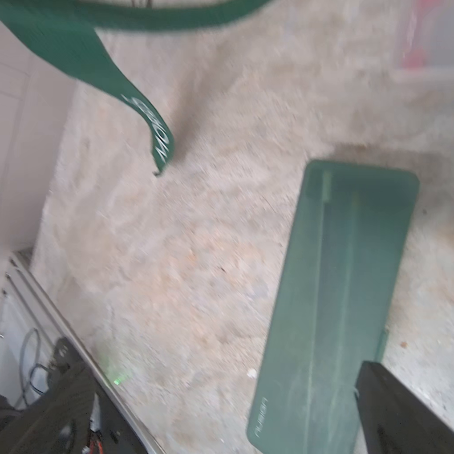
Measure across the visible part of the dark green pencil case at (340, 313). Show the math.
Real size ≈ 7.1 cm
Opposite edges: (276, 299), (385, 324)
Size in the image = √((385 - 276)² + (324 - 299)²) = 112 px
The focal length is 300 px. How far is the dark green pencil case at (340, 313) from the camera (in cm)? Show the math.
Distance = focal length × real size / size in the image = 300 × 7.1 / 112 = 19.0 cm
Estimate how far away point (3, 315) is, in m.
0.56
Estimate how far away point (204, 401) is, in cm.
27.6
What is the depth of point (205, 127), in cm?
30.3
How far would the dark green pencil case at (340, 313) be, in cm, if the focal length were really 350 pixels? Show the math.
Distance = focal length × real size / size in the image = 350 × 7.1 / 112 = 22.2 cm
